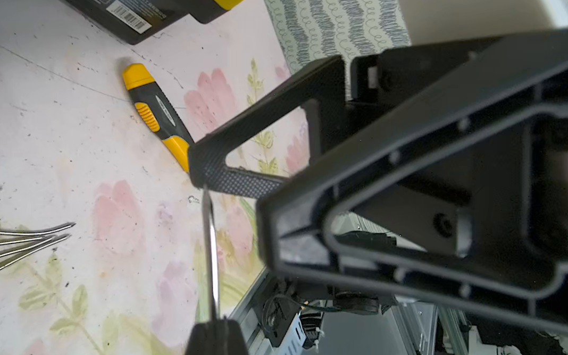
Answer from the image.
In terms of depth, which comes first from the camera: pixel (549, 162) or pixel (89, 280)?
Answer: Of pixel (89, 280) and pixel (549, 162), the one nearer the lens is pixel (549, 162).
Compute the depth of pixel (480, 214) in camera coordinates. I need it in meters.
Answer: Pixel (480, 214) lies at roughly 0.107 meters from the camera.
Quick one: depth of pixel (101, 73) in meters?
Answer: Relative to the camera, pixel (101, 73) sits at a depth of 0.322 meters.
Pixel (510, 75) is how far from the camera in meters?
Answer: Seen from the camera, pixel (510, 75) lies at a depth of 0.085 meters.
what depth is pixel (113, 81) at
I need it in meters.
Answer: In this image, the depth of pixel (113, 81) is roughly 0.333 meters.
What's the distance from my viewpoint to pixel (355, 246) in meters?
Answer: Pixel (355, 246) sits 0.086 meters from the camera.
